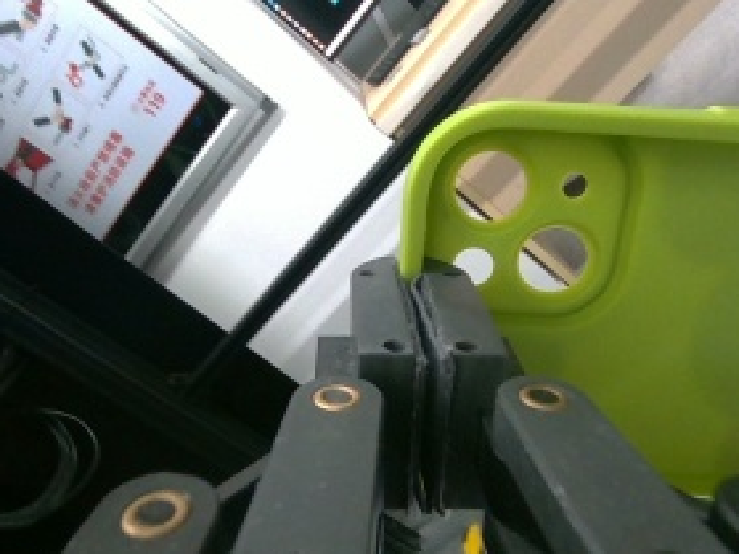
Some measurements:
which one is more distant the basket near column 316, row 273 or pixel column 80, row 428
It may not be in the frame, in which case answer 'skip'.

skip

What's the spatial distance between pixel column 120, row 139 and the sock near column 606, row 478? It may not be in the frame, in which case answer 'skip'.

skip

